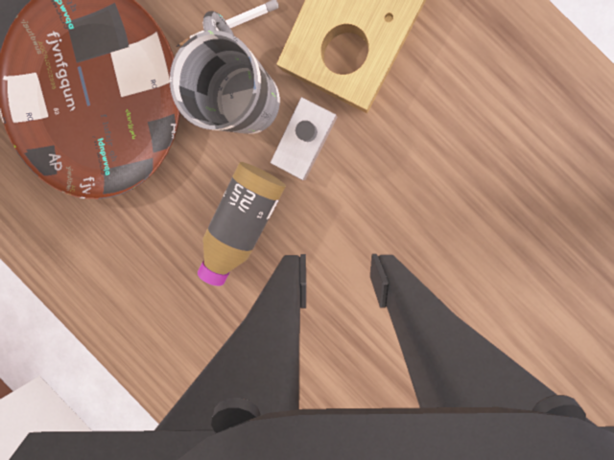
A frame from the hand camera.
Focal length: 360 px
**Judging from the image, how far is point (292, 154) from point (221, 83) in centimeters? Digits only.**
10.1

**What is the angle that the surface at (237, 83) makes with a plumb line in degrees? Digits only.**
90

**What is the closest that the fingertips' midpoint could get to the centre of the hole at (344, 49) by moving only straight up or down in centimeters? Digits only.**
13.7

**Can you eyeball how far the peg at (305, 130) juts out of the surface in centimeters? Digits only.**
1.5

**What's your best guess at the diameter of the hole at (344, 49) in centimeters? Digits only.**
4.3

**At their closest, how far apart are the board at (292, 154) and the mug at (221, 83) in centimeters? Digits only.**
1.8

